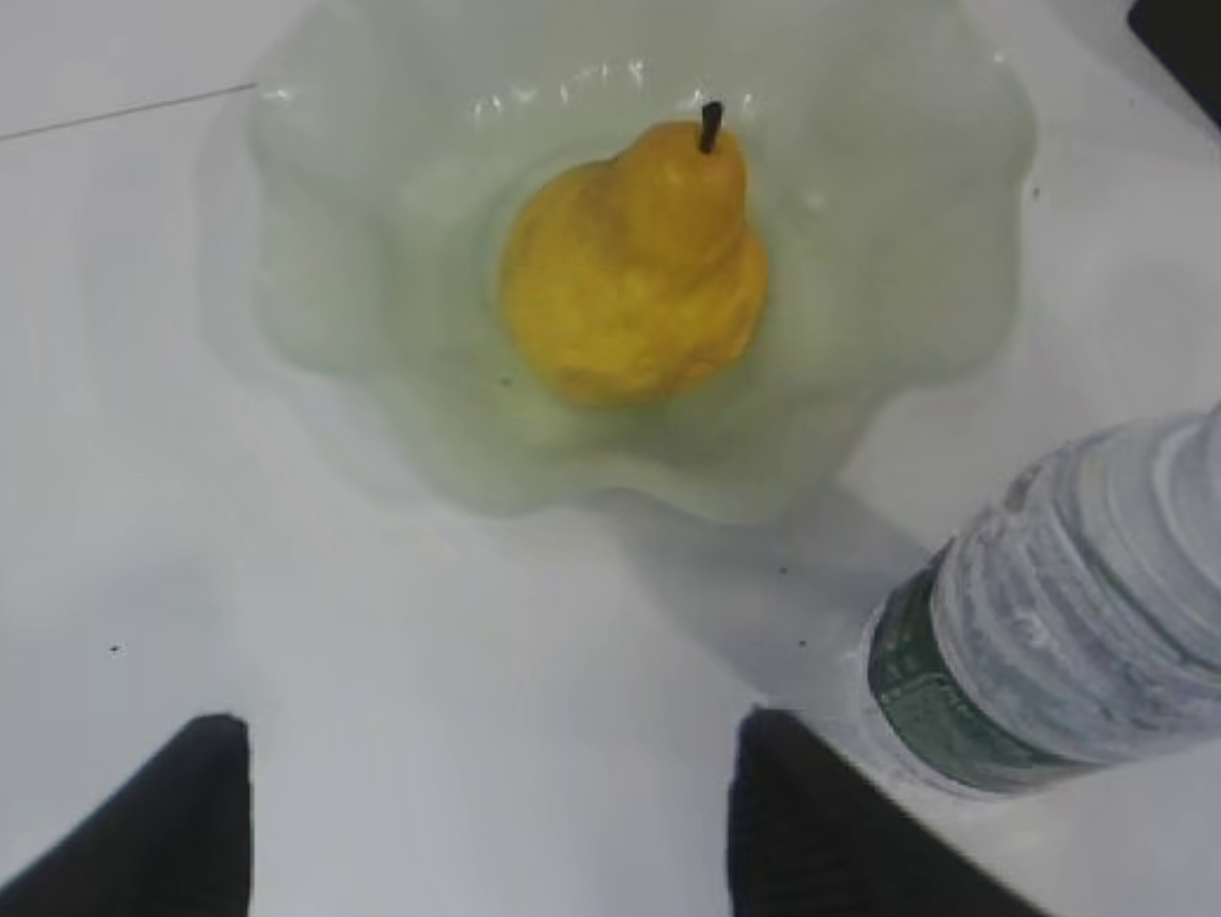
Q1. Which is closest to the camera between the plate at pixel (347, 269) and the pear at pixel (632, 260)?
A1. pear

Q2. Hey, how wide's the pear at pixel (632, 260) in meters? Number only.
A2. 0.072

